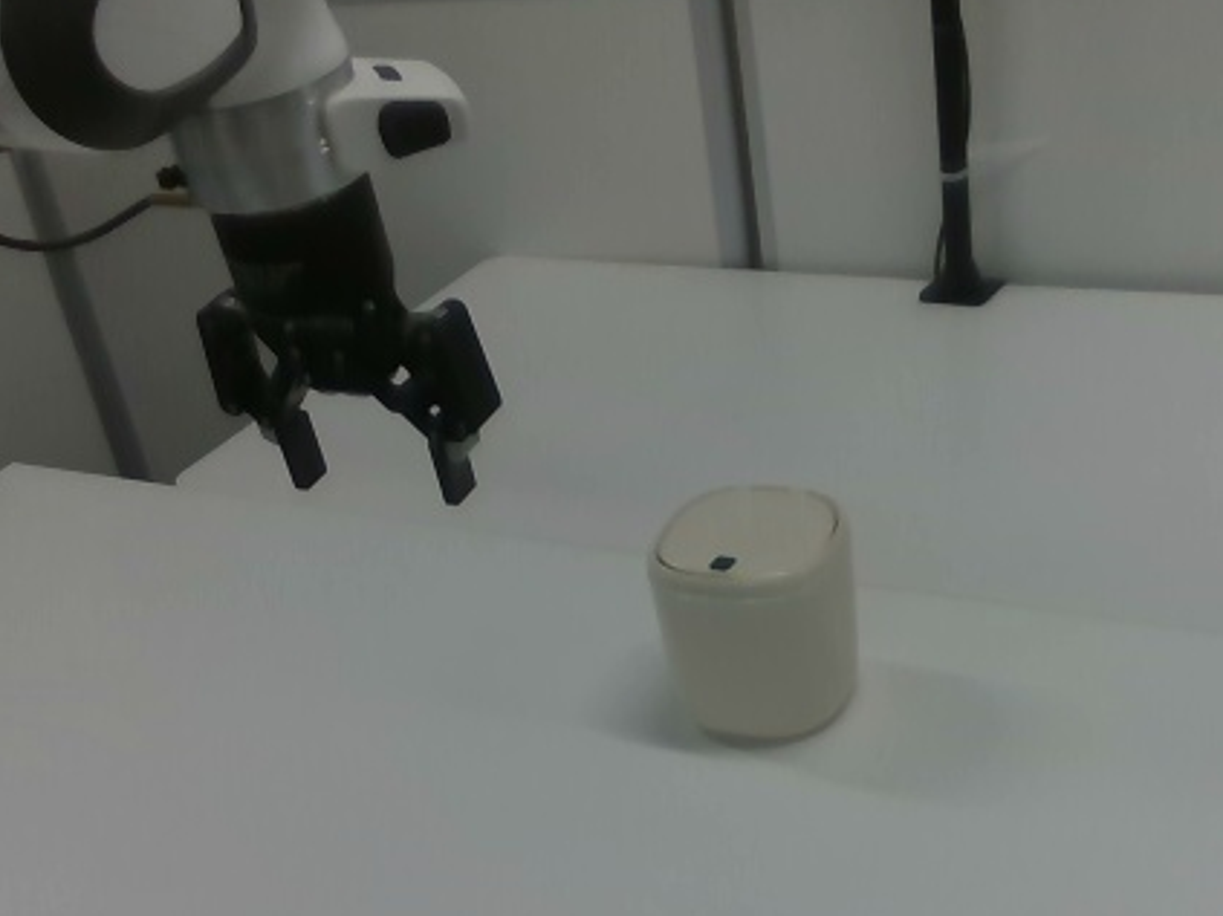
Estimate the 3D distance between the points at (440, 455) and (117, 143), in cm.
22.6
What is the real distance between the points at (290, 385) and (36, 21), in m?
0.247
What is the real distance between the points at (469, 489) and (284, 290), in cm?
13.6
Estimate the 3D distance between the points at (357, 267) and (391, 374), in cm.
6.2
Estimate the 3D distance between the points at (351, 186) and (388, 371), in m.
0.087
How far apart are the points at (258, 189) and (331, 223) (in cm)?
3.7
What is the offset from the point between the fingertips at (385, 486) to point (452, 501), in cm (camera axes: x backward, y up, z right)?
2.8, -1.0, 3.8
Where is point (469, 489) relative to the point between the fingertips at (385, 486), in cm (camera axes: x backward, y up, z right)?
2.9, -0.4, 4.7
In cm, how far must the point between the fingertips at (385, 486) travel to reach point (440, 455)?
5.8
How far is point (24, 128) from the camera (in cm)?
66.6
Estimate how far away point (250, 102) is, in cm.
73.8
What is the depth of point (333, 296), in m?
0.800
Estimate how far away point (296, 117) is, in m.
0.748
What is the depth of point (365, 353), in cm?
83.4
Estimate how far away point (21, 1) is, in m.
0.633
